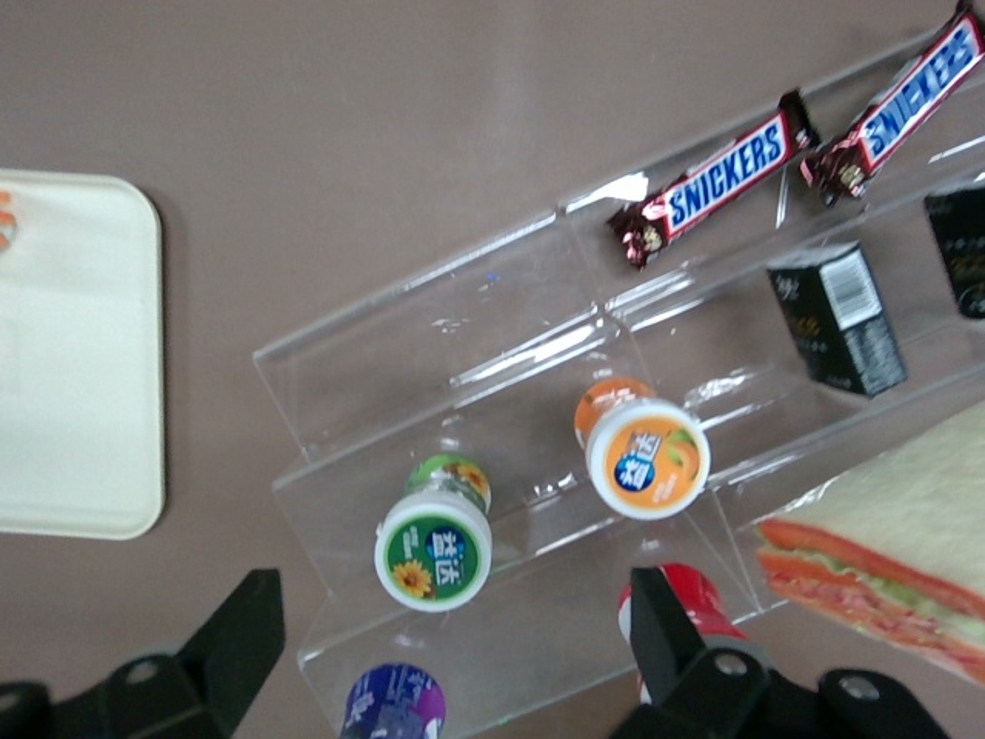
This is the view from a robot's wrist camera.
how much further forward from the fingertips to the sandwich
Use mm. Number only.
72
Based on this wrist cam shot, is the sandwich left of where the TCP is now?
No.
